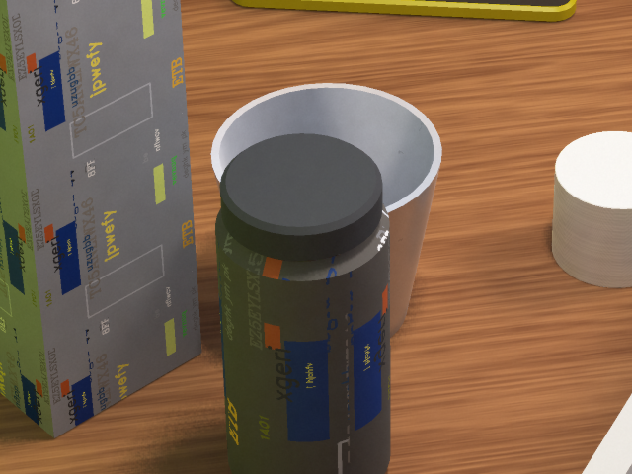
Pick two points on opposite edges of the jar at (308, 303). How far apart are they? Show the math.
True span: about 5.9 cm
Opposite edges: (220, 304), (389, 303)
Apparent span = sqrt((389 - 220)^2 + (304 - 303)^2) = 169 px
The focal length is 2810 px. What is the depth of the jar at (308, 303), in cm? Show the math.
Depth = focal length * true span / apparent span = 2810 * 5.9 / 169 = 98.1 cm
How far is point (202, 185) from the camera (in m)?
1.17
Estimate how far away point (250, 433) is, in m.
1.00
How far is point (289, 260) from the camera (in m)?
0.94
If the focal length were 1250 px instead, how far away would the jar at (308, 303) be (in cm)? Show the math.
Depth = focal length * true span / apparent span = 1250 * 5.9 / 169 = 43.6 cm
